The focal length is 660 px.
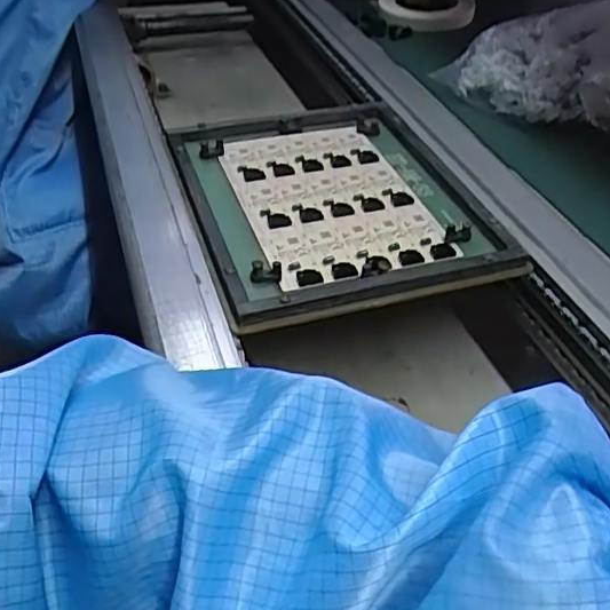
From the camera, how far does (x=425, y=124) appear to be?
1.824ft

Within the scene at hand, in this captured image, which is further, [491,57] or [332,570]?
[491,57]

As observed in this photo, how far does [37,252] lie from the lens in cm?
78.0

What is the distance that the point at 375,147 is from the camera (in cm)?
56.1

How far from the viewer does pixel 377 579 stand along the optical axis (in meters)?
0.19

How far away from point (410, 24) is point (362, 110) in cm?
22.6

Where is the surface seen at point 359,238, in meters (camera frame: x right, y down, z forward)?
(0.039, -0.047, 0.467)

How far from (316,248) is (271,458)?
0.810 ft

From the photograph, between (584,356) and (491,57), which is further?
(491,57)

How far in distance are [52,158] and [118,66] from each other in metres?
0.22

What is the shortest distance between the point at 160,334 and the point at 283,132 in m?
0.26

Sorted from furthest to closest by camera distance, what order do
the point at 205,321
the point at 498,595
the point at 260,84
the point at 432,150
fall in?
the point at 260,84 → the point at 432,150 → the point at 205,321 → the point at 498,595

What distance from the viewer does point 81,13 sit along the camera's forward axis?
0.85 meters

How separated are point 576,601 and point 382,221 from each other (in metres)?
0.34

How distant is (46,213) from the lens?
0.79m

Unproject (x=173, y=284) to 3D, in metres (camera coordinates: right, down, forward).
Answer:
(-0.084, -0.013, 0.420)

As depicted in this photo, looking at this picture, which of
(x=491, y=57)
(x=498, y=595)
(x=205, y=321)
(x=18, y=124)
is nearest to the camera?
(x=498, y=595)

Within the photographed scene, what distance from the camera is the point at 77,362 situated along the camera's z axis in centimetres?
26.9

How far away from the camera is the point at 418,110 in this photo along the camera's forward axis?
56.9 cm

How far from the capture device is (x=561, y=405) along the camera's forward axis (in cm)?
21.5

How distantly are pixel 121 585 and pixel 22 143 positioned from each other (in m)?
0.70

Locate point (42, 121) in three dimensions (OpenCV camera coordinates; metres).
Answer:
(-0.324, -0.226, 0.815)

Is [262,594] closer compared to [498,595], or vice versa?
[498,595]
